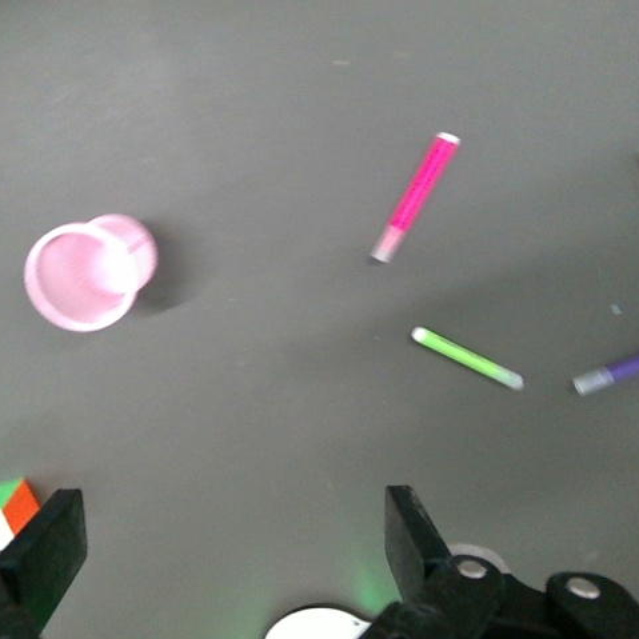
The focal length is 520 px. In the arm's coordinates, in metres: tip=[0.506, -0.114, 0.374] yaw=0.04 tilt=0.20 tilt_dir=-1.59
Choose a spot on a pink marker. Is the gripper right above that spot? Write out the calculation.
Pink marker: pixel (444, 146)
Going straight down, the gripper lands at: (263, 281)
Gap right in the picture ≈ 0.176 m
Gap up in the picture ≈ 0.128 m
Picture right, in the arm's axes = (cos(yaw), sin(yaw)) = (cos(0.04), sin(0.04)) = (0.999, 0.040)
Picture up, in the arm's axes = (-sin(yaw), cos(yaw)) = (-0.040, 0.999)
Move = gap right · picture right + gap up · picture up = 0.176 · (0.999, 0.040) + 0.128 · (-0.040, 0.999) = (0.171, 0.135) m
New position = tip + move = (0.506, -0.114) + (0.171, 0.135) = (0.677, 0.021) m
Distance to move = √(0.171² + 0.135²) = 0.218 m
Lined up (within 0.02 m)? 0.218 ≥ 0.02, so no
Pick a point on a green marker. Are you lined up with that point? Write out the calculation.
Green marker: pixel (420, 334)
Going straight down, the gripper lands at: (263, 281)
Gap right in the picture ≈ 0.164 m
Gap up in the picture ≈ -0.059 m
Picture right, in the arm's axes = (cos(yaw), sin(yaw)) = (cos(0.04), sin(0.04)) = (0.999, 0.040)
Picture up, in the arm's axes = (-sin(yaw), cos(yaw)) = (-0.040, 0.999)
Move = gap right · picture right + gap up · picture up = 0.164 · (0.999, 0.040) + (-0.059) · (-0.040, 0.999) = (0.166, -0.052) m
New position = tip + move = (0.506, -0.114) + (0.166, -0.052) = (0.672, -0.166) m
Distance to move = √(0.166² + (-0.052)²) = 0.174 m
Lined up (within 0.02 m)? 0.174 ≥ 0.02, so no
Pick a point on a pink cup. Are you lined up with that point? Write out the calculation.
Pink cup: pixel (88, 270)
Going straight down, the gripper lands at: (263, 281)
Gap right in the picture ≈ -0.174 m
Gap up in the picture ≈ 0.017 m
Picture right, in the arm's axes = (cos(yaw), sin(yaw)) = (cos(0.04), sin(0.04)) = (0.999, 0.040)
Picture up, in the arm's axes = (-sin(yaw), cos(yaw)) = (-0.040, 0.999)
Move = gap right · picture right + gap up · picture up = -0.174 · (0.999, 0.040) + 0.017 · (-0.040, 0.999) = (-0.175, 0.010) m
New position = tip + move = (0.506, -0.114) + (-0.175, 0.010) = (0.331, -0.104) m
Distance to move = √((-0.175)² + 0.010²) = 0.175 m
Lined up (within 0.02 m)? 0.175 ≥ 0.02, so no
